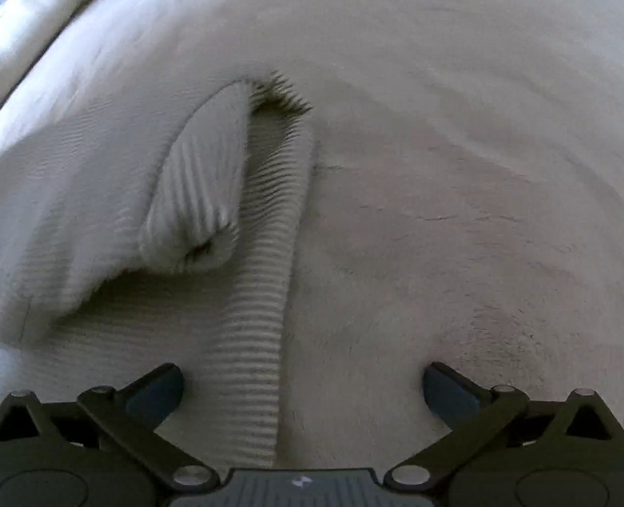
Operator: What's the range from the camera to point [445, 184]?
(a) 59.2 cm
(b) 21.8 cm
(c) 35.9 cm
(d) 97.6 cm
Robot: b
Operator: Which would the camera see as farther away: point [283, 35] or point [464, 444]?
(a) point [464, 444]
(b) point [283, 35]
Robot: b
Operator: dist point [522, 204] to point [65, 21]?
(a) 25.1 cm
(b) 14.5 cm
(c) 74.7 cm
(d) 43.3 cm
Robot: c
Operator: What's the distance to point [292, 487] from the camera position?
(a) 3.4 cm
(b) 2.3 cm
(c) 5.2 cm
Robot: c
